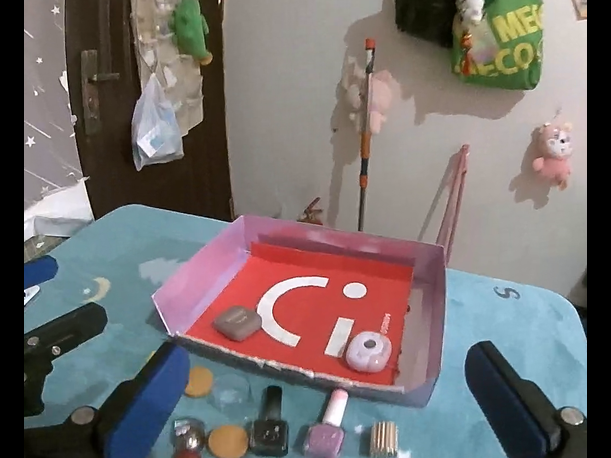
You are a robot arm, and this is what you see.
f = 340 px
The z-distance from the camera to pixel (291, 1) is 115.4 centimeters.
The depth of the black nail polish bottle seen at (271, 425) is 26.8 centimeters.
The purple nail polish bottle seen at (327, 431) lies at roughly 26.3 centimeters from the camera.
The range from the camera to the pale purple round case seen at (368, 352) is 33.4 centimeters.
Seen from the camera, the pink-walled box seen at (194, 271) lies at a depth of 42.6 centimeters.
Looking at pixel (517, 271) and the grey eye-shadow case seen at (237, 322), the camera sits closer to the grey eye-shadow case seen at (237, 322).
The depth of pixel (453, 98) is 111.7 centimeters.
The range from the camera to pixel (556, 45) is 84.6 centimeters.
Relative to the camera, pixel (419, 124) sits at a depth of 121.5 centimeters.
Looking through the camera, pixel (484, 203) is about 125.0 centimeters away.
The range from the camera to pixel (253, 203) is 169.0 centimeters.
